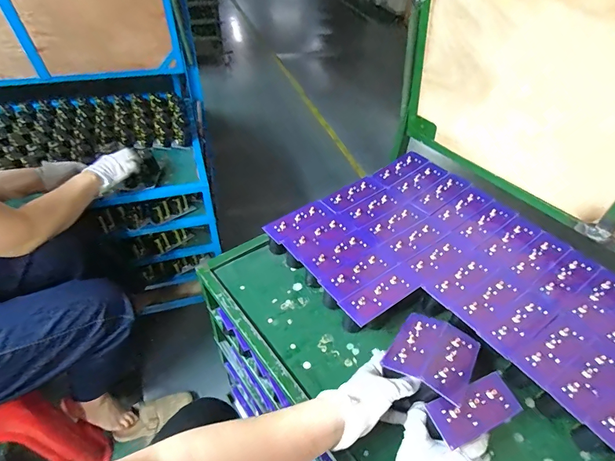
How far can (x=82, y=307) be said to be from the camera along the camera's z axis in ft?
2.56

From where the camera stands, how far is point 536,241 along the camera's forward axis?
2.187 feet

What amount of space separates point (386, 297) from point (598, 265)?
0.38 meters

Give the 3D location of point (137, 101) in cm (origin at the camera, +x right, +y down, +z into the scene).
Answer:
(-58.5, -43.7, 130.6)

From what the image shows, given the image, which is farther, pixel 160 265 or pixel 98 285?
pixel 160 265

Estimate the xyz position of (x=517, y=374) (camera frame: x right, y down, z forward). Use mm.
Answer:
(313, 217, 530)

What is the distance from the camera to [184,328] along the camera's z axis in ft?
4.23

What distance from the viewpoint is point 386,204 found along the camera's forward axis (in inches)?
29.39

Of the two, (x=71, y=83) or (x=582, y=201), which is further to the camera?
(x=71, y=83)

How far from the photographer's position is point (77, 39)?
1177mm

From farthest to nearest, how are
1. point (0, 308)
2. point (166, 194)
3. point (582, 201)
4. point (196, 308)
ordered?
point (196, 308), point (166, 194), point (0, 308), point (582, 201)

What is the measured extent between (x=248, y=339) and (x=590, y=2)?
628 millimetres

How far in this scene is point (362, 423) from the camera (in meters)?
0.41

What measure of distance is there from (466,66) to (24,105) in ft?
4.48

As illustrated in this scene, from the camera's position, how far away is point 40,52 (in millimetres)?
1175

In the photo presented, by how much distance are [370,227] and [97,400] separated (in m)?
0.89

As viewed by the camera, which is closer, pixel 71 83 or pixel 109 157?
pixel 109 157

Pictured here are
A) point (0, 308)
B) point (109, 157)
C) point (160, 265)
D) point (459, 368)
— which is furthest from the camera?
point (160, 265)

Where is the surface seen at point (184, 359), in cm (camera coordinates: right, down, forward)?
(-42.7, 45.3, 125.0)

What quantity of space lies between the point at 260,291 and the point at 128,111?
3.084 ft

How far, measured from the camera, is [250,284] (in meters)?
0.65

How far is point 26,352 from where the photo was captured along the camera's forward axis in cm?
71.4

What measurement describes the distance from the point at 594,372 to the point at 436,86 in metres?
0.55
